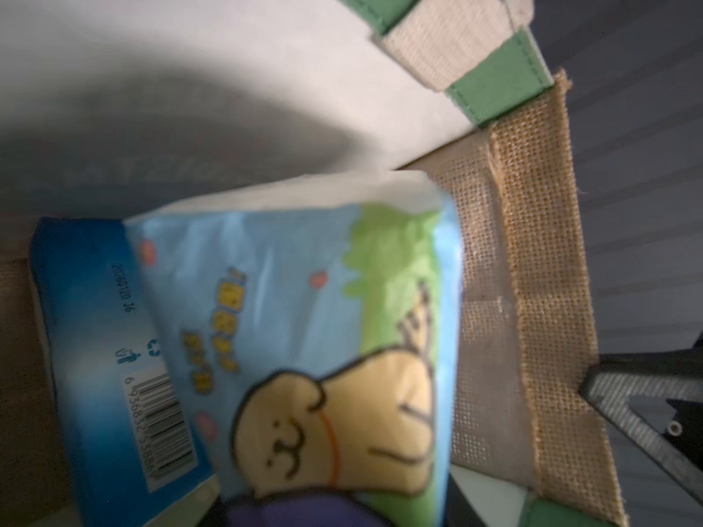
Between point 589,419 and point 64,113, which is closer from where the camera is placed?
point 64,113

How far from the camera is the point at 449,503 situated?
0.207 feet

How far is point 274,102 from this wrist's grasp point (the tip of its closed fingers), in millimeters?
102

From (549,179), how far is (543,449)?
0.402 feet

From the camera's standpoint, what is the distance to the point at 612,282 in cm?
41.0

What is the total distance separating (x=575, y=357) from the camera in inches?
5.37

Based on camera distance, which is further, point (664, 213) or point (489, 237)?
point (664, 213)

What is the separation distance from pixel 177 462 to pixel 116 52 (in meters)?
0.144

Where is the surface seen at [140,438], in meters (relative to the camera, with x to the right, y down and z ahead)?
(-0.091, 0.070, 0.123)

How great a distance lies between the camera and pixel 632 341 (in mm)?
419

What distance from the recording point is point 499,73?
0.110 meters

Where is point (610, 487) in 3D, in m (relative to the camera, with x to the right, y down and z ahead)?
(0.113, 0.092, 0.136)

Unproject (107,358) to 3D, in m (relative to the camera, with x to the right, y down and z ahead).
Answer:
(-0.108, 0.039, 0.126)

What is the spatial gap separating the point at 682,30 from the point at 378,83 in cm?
42.1

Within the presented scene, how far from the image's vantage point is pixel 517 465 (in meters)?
0.162

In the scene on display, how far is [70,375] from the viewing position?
0.392 ft

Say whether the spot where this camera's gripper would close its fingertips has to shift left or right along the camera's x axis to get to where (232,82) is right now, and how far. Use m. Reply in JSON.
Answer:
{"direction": "left", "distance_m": 0.029}

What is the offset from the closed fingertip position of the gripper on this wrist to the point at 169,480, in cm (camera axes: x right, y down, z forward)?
(-7.4, 3.7, 2.9)

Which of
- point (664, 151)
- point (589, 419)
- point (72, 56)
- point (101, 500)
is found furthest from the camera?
point (664, 151)

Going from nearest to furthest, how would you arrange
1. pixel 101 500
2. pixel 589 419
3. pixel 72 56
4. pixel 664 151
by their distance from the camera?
pixel 72 56 < pixel 101 500 < pixel 589 419 < pixel 664 151

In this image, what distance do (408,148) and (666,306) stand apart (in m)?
0.447

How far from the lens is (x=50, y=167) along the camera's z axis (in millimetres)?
95

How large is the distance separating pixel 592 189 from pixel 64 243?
1.688ft

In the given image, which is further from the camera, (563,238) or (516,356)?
(516,356)

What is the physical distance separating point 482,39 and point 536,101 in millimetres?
51

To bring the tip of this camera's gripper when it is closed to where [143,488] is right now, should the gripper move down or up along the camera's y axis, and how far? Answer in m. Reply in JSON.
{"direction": "down", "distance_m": 0.038}

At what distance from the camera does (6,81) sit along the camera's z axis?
6.0 centimetres
